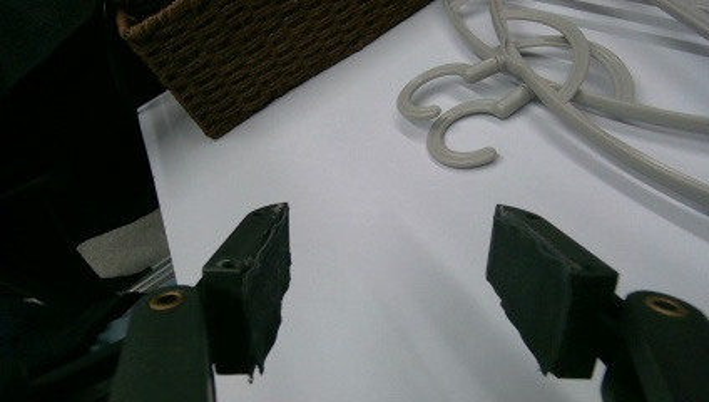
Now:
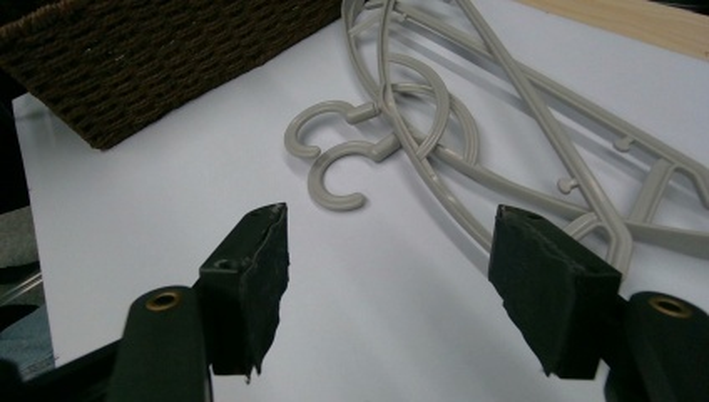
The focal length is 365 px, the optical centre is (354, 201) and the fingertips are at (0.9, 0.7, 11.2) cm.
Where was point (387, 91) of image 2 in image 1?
[509, 45]
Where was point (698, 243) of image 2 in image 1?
out of view
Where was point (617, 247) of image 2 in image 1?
out of view
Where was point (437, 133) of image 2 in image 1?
[577, 78]
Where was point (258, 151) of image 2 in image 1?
[367, 123]
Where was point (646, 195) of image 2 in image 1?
out of view
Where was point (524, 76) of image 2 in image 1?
[692, 6]
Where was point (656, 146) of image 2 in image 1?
out of view
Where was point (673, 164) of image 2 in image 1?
out of view
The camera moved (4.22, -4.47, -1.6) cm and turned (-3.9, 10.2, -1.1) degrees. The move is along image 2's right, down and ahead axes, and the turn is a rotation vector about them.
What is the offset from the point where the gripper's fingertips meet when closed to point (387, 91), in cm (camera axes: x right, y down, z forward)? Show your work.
Same point in image 1: (509, 45)
Lens distortion: small
With the camera's turn undone = (509, 45) rotated by (3.9, -10.2, 1.1) degrees = (443, 27)
Shift in y = 27 - 91 = -64 px
Pixels from centre = 27 - 201 = -174 px
Depth = (focal length * move down - pixels from centre * move ahead) / shift = (365 * (-4.47) - (-174) * (-1.6)) / (-64) = (-1631.55 - 278.4) / (-64) = -1909.95 / (-64) = 29.8 cm
Right of the camera = (x - centre x) * depth / focal length = (387 - 354) * 29.8 / 365 = 2.7 cm
Down from the camera = (y - centre y) * depth / focal length = (91 - 201) * 29.8 / 365 = -9.0 cm
Offset = (right, down, depth) - fingertips = (2.7, -9.0, 29.8) - (0.9, 0.7, 11.2) = (1.8, -9.7, 18.6) cm
Between the fingers? no
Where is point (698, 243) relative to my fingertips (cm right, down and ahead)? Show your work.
Same point in image 1: out of view, so can't triangulate
Depth ~ 19.0 cm
Right of the camera ~ 18.1 cm
Down from the camera ~ 2.2 cm
Offset = (right, down, depth) - fingertips = (18.1, 2.2, 19.0) - (0.9, 0.7, 11.2) = (17.2, 1.5, 7.8) cm
Between the fingers? no
